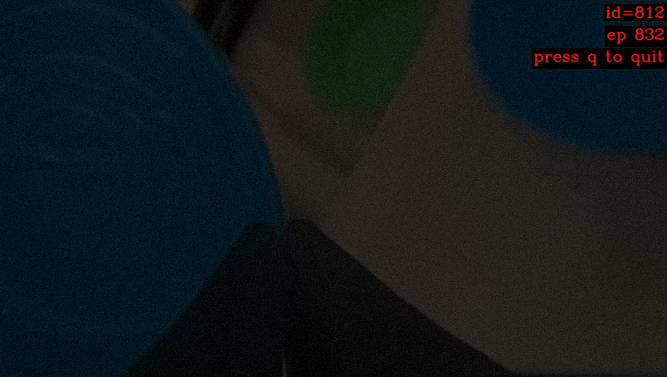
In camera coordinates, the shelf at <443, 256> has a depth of 33.2 cm.
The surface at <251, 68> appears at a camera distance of 64.7 cm.
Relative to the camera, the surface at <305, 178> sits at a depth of 57.9 cm.
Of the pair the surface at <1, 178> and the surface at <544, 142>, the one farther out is the surface at <544, 142>.
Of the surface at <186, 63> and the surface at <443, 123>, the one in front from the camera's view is the surface at <186, 63>.
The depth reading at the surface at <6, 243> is 14.8 cm.
